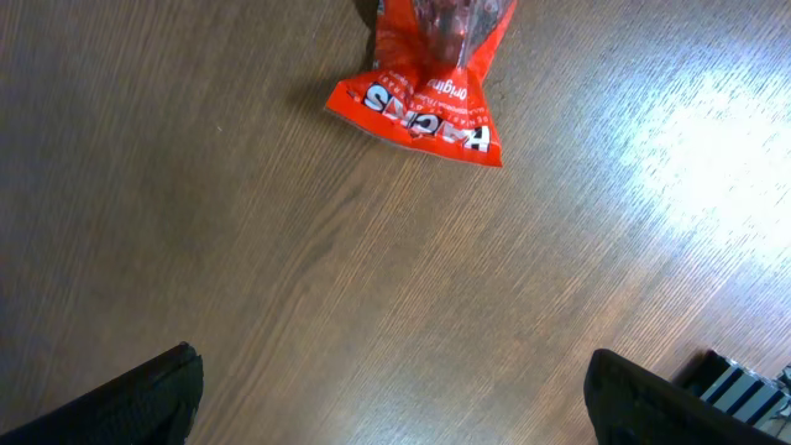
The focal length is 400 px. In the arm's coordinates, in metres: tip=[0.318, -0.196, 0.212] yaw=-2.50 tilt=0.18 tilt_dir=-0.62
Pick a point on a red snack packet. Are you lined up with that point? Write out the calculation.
Red snack packet: at (415, 100)
Going straight down, the gripper lands at: (409, 194)
Error right in the image ≈ 0.004 m
Error up in the image ≈ 0.067 m
Image right, in the arm's axes = (cos(yaw), sin(yaw)) = (cos(-2.50), sin(-2.50)) = (-0.801, -0.598)
Image up, in the arm's axes = (-sin(yaw), cos(yaw)) = (0.598, -0.801)
Move = error right × image right + error up × image up = 0.004 × (-0.801, -0.598) + 0.067 × (0.598, -0.801) = (0.037, -0.056) m
Goal = tip + move = (0.318, -0.196) + (0.037, -0.056) = (0.355, -0.252) m
Distance to move = √(0.037² + (-0.056)²) = 0.067 m
Lined up (within 0.02 m)? 0.067 ≥ 0.02, so no
